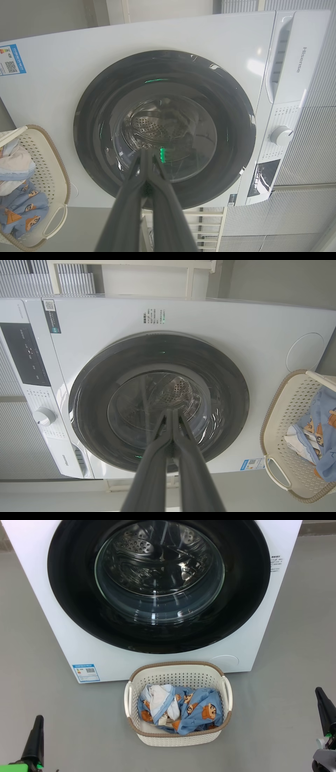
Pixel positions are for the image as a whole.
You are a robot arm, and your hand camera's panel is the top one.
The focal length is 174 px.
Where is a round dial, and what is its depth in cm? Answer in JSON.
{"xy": [281, 136], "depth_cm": 45.9}
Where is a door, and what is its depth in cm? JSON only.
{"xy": [92, 116], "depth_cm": 43.9}
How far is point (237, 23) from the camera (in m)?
0.350
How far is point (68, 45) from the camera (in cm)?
38.7
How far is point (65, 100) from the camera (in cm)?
45.1
